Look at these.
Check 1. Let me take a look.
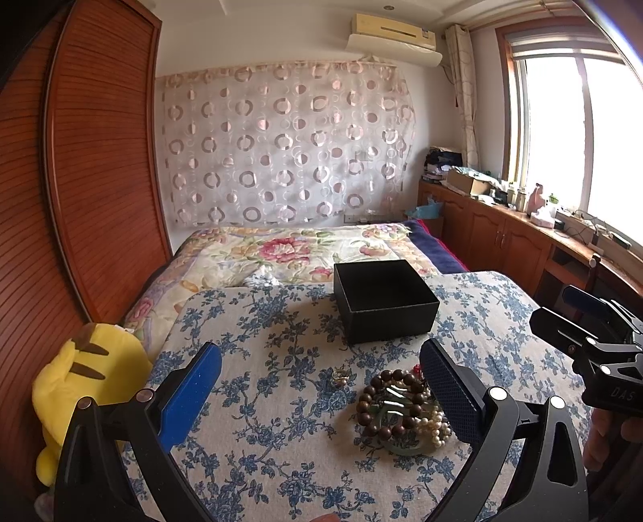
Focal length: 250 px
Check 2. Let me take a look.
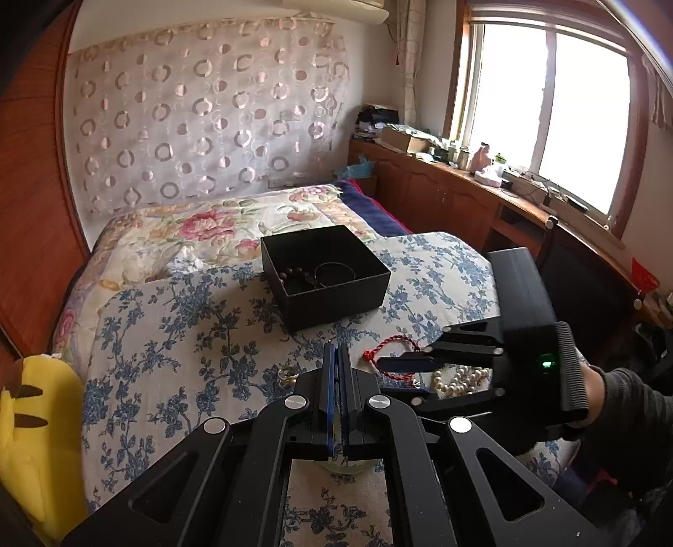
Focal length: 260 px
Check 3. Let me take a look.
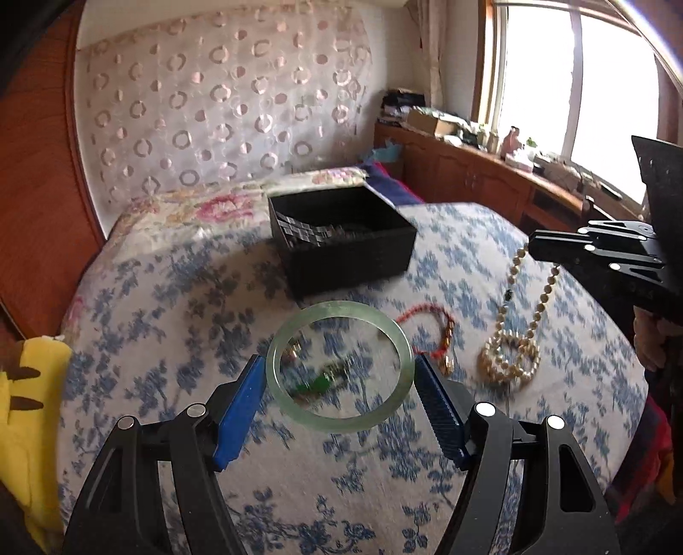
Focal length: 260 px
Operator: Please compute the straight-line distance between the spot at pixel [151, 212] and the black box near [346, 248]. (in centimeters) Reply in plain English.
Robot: Around 121 cm.
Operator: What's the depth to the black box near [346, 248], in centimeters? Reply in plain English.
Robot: 23 cm, roughly.
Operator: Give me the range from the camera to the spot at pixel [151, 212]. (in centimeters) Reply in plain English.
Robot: Roughly 97 cm from the viewpoint.
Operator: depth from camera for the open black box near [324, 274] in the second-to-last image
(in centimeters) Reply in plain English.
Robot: It's about 37 cm away.
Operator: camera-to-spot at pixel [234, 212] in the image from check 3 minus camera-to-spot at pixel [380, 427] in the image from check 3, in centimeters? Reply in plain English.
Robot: I'd say 85 cm.
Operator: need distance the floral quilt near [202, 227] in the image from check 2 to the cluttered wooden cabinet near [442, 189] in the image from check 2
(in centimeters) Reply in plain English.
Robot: It's about 138 cm.
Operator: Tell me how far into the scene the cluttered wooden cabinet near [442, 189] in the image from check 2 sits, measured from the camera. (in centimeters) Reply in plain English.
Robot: 145 cm.
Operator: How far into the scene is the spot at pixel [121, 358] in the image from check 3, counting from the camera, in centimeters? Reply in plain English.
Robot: The camera is 18 cm from the spot at pixel [121, 358] in the image from check 3.
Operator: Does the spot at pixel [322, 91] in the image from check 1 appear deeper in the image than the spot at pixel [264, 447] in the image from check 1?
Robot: yes
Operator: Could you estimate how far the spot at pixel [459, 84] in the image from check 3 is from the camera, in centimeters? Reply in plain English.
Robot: 144 cm from the camera.
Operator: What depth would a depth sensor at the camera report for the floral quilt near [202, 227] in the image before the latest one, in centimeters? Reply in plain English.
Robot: The camera is 104 cm from the floral quilt near [202, 227] in the image before the latest one.
